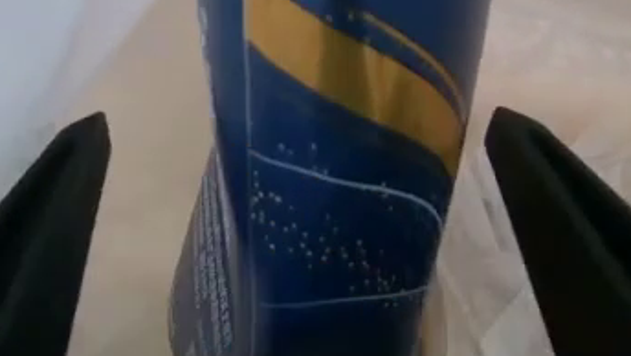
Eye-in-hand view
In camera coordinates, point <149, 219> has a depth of 18.2 cm.
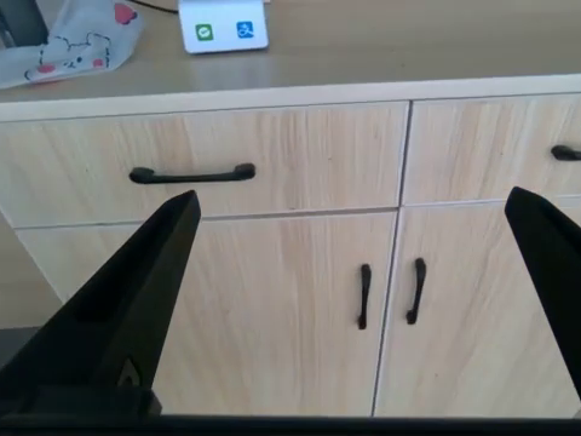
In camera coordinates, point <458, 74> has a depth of 39.6 cm.
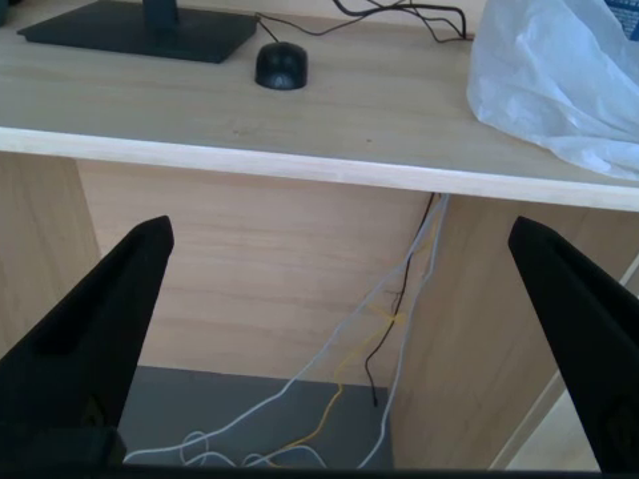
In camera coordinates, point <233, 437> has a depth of 108.0 cm.
